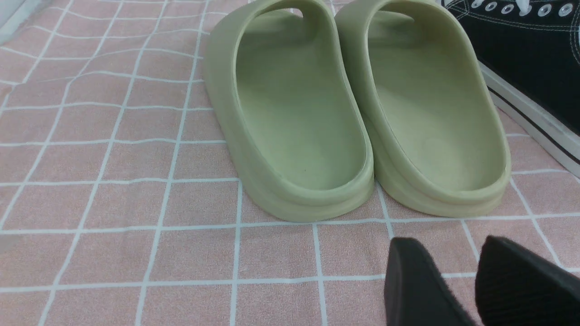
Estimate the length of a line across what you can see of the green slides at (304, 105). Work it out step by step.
True span ≈ 9.6 cm
Edge pixels: (222, 130), (352, 92)
Apparent span = √((352 - 222)² + (130 - 92)²) = 135 px
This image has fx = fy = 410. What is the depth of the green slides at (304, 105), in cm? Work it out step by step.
Distance = focal length × true span / apparent span = 410 × 9.6 / 135 = 29.2 cm
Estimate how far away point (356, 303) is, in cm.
22.3
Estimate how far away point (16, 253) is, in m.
0.236
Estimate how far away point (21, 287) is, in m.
0.222
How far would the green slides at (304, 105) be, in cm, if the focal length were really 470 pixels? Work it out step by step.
Distance = focal length × true span / apparent span = 470 × 9.6 / 135 = 33.4 cm
